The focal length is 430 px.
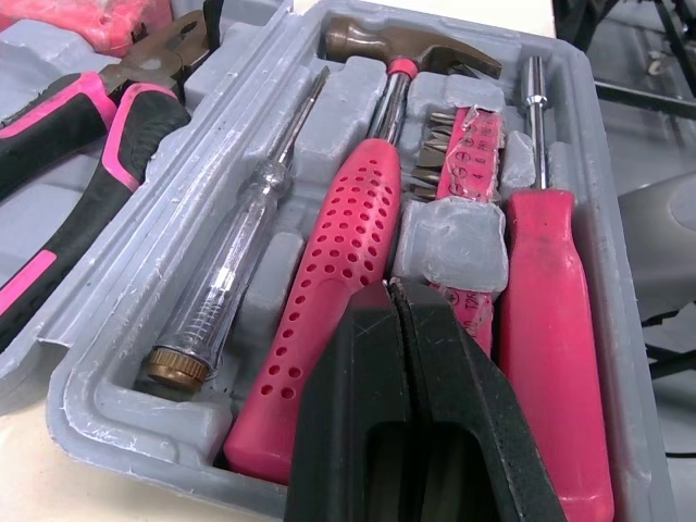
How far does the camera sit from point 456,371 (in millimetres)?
63

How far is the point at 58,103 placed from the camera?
0.431 feet

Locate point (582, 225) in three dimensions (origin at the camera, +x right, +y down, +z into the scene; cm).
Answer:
(6.8, -1.0, 12.4)

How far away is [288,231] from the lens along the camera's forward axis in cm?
12.2

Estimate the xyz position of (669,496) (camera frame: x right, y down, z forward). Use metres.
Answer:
(0.059, 0.044, 0.078)

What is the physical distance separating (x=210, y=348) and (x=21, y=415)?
0.043 metres

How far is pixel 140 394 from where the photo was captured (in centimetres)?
8.4

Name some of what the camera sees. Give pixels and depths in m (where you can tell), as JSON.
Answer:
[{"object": "clear tester screwdriver", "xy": [235, 272]}, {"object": "pink screwdriver", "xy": [548, 317], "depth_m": 0.099}, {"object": "hammer", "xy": [349, 251], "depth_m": 0.109}]

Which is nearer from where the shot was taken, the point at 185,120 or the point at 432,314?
the point at 432,314

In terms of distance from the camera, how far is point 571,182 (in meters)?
0.137

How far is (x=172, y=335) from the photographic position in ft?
0.316

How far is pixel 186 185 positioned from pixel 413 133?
81 millimetres

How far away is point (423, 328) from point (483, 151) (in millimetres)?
92

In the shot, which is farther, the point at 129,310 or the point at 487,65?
the point at 487,65

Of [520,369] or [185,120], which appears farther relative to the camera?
[185,120]

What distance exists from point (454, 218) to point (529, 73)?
103 millimetres

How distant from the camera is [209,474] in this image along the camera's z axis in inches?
2.99

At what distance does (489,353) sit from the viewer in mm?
99
